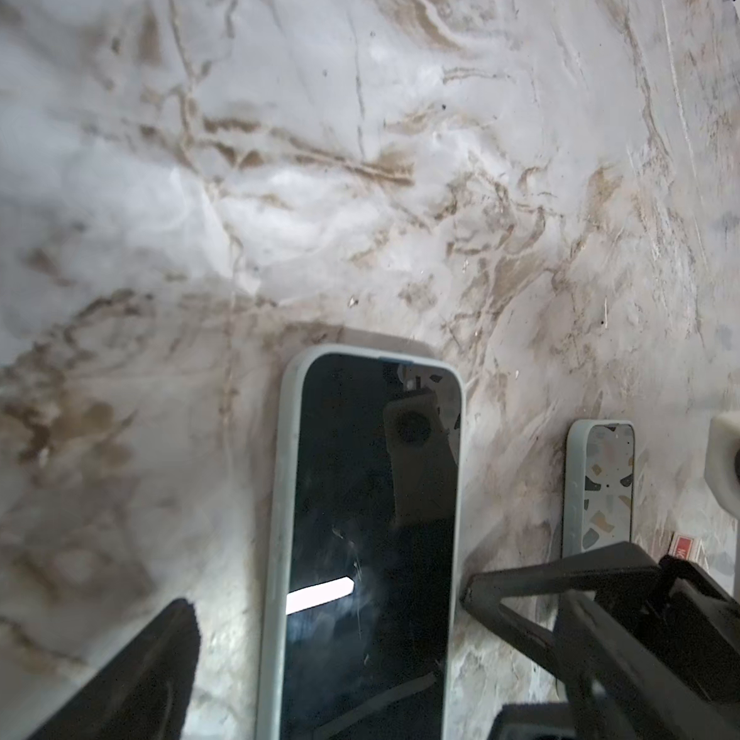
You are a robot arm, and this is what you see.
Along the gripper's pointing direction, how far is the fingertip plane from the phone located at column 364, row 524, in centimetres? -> 4.1 centimetres
